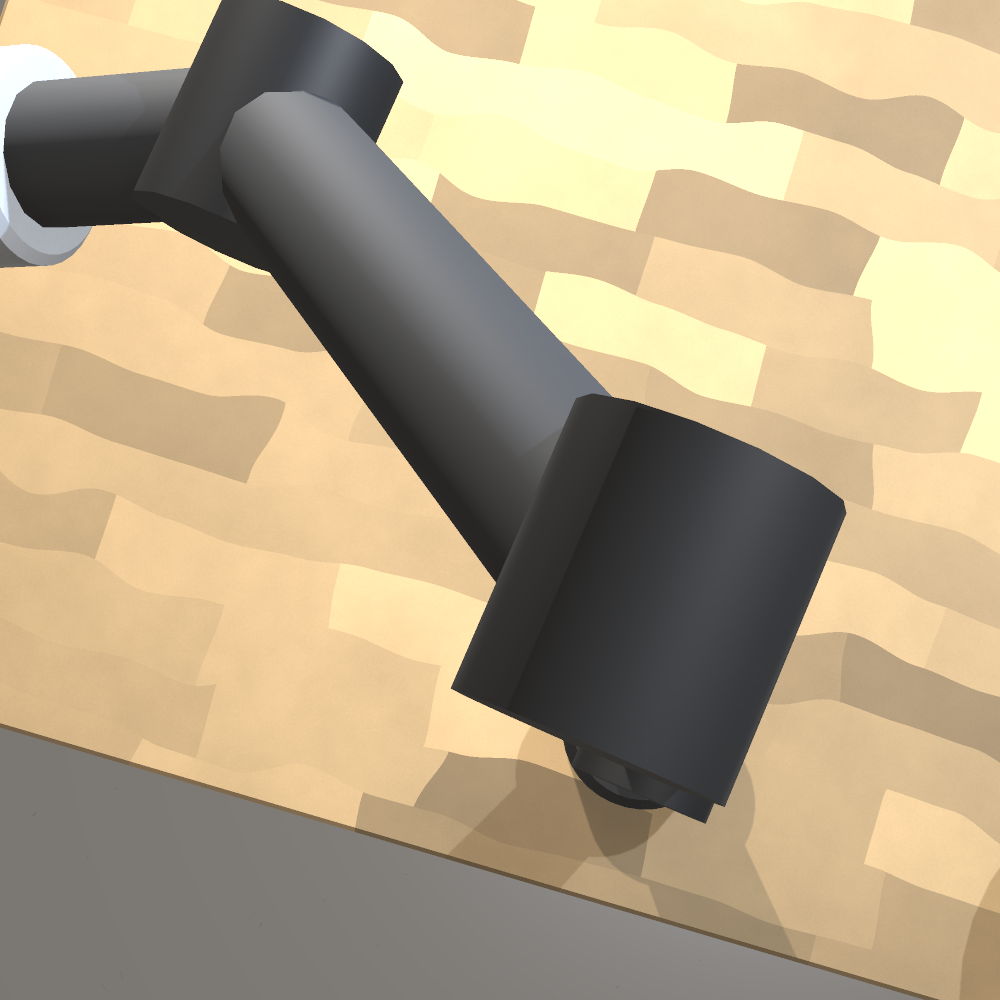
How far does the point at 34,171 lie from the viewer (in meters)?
0.576

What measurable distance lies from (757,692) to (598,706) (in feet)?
0.102

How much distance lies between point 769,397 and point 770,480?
2.008ft

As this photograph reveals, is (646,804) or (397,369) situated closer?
(397,369)

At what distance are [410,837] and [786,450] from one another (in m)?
0.241

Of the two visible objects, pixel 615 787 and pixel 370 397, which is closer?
pixel 370 397

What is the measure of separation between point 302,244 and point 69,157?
0.363 feet

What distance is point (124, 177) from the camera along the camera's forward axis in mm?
566

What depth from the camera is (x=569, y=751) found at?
3.019 ft

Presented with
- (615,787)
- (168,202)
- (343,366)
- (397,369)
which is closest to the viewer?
(397,369)

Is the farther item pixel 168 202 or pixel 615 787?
pixel 615 787

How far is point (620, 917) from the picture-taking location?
1.809 meters

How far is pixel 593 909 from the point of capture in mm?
1810

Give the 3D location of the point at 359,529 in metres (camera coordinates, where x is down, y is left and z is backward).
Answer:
(0.013, 0.063, -0.964)

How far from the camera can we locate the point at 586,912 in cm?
180.9

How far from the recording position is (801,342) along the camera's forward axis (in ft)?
3.195

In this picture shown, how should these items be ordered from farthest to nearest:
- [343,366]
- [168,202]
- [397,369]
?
1. [168,202]
2. [343,366]
3. [397,369]

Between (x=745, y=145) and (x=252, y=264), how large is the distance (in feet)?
1.466

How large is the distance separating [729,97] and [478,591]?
0.254m

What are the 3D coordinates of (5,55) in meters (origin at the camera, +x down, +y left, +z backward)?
(-0.120, 0.134, -0.583)

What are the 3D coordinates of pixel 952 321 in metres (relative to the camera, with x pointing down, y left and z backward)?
(-0.081, -0.205, -0.975)

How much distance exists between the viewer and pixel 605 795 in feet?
3.010

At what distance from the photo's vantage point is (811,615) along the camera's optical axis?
95.9 centimetres
